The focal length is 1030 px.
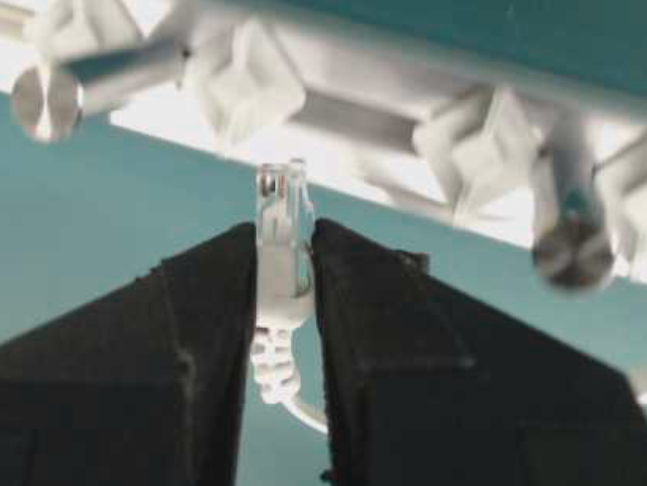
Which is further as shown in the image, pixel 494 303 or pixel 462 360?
pixel 494 303

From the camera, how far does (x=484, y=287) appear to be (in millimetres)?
236

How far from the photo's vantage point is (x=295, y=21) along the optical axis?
0.202 metres

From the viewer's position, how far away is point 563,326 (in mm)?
235

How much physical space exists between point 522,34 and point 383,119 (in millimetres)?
40

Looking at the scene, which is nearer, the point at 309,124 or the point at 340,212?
the point at 309,124

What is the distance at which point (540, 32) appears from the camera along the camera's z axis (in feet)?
0.715

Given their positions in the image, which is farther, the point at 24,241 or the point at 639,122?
the point at 24,241

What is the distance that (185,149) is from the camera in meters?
0.242

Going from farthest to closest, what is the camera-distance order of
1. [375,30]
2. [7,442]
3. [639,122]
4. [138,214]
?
[138,214], [375,30], [639,122], [7,442]

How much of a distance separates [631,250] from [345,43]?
0.066 meters

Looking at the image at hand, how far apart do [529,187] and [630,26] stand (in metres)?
0.048

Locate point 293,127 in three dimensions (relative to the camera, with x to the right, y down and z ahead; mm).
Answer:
(-6, -23, 204)

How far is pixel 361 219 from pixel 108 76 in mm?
86

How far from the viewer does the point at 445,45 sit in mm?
222

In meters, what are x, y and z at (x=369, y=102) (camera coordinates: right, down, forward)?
(0.009, -0.028, 0.201)

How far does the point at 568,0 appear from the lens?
215 mm

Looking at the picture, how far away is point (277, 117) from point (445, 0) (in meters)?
0.049

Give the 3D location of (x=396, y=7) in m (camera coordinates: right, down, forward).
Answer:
(0.016, -0.051, 0.223)

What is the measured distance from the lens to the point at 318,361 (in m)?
0.246

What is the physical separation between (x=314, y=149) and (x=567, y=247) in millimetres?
71

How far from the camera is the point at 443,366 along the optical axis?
0.300 ft

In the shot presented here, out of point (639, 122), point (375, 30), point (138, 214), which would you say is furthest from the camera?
point (138, 214)
